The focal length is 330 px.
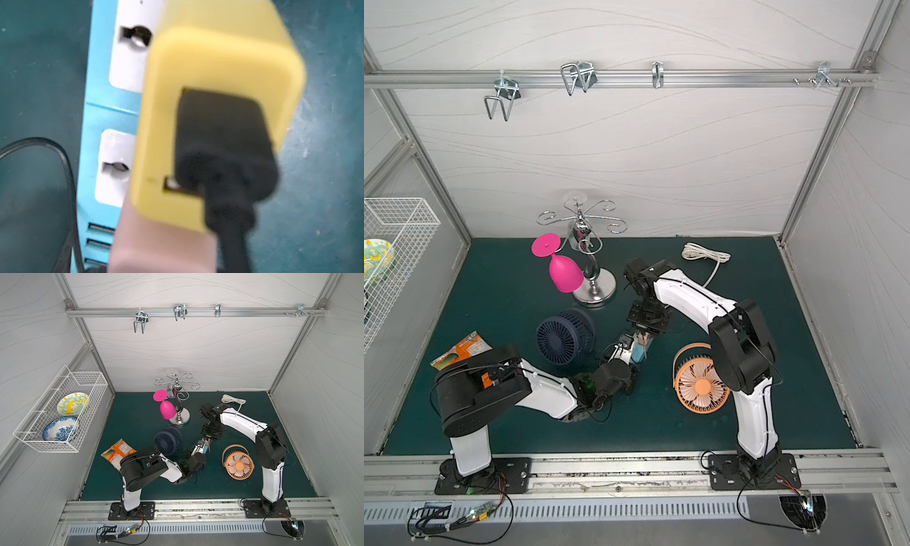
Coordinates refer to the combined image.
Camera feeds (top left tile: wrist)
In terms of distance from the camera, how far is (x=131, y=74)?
0.348ft

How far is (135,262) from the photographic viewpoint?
7.6cm

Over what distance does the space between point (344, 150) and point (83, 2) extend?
12.4 cm

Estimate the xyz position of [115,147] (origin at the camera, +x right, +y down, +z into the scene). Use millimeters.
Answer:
(-26, 3, 123)

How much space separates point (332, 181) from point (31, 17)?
14.8 centimetres

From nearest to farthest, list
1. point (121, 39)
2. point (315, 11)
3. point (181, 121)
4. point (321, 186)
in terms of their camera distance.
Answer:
point (181, 121), point (121, 39), point (315, 11), point (321, 186)

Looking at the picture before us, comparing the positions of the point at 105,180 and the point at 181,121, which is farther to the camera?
the point at 105,180

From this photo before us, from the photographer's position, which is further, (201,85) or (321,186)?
(321,186)

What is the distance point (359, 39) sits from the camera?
0.13 metres

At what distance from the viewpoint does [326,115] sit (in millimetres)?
144

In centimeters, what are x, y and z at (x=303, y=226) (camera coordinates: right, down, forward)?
(5.9, 4.0, 17.7)

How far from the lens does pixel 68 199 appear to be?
172 millimetres

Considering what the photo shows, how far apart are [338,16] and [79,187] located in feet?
0.38

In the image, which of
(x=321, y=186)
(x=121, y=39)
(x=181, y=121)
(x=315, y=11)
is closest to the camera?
(x=181, y=121)

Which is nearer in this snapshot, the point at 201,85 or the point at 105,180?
the point at 201,85

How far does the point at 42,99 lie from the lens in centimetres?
14.2

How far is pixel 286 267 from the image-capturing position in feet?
0.63

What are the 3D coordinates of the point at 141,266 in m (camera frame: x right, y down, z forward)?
(-0.010, 0.027, 0.076)

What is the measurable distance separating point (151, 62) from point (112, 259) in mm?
43

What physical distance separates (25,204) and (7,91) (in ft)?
0.21

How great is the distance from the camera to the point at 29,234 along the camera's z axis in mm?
189

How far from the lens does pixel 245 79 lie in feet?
0.22
